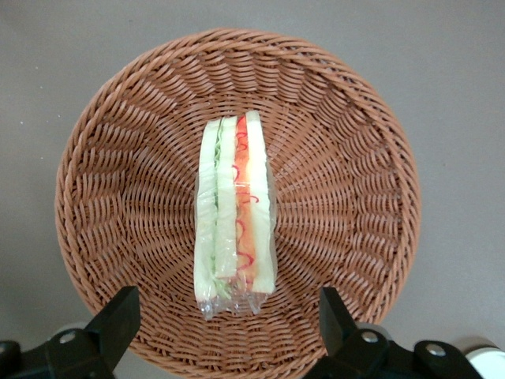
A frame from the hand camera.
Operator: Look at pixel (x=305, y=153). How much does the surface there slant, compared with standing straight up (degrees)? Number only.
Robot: 84
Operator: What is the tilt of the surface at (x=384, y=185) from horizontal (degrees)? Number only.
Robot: 63
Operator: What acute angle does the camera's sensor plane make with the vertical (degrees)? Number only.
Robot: 83
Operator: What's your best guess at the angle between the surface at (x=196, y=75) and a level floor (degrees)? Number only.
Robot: 62
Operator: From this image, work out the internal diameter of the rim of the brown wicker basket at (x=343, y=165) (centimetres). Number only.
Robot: 27.0
